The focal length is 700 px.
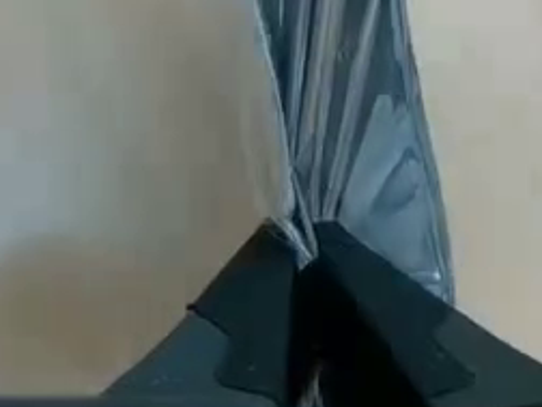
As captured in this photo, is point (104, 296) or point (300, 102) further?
point (104, 296)

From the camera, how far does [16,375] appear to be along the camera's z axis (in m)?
0.148

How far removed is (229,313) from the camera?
0.075 meters

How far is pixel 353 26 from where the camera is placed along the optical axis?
0.116 meters

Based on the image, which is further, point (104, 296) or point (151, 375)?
point (104, 296)

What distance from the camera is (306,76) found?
0.108 meters

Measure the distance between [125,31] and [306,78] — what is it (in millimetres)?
58

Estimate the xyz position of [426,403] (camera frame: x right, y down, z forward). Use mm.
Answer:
(13, 16, 59)

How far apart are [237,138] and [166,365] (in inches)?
3.59

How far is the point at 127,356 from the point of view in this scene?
14.9 cm

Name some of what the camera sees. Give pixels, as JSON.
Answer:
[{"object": "crinkled clear strip", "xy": [332, 7]}]

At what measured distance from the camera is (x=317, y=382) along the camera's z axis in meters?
0.095

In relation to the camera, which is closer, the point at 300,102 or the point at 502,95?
the point at 300,102

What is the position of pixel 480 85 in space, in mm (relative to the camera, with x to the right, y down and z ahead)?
(47, -27, 156)

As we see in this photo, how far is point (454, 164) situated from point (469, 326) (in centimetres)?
8.7

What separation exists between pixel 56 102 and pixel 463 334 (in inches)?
4.19

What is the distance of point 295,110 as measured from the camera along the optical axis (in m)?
0.107

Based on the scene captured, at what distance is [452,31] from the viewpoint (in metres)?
0.155
